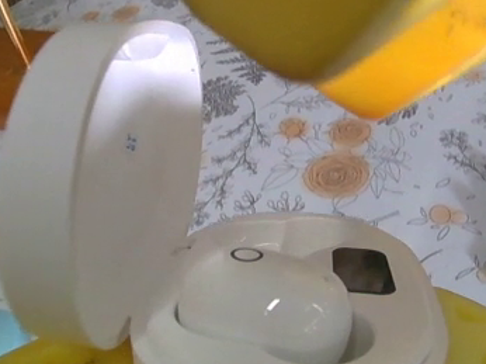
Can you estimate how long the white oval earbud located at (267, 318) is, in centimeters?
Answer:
2.1 cm
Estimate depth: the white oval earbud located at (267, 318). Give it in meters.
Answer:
0.060 m
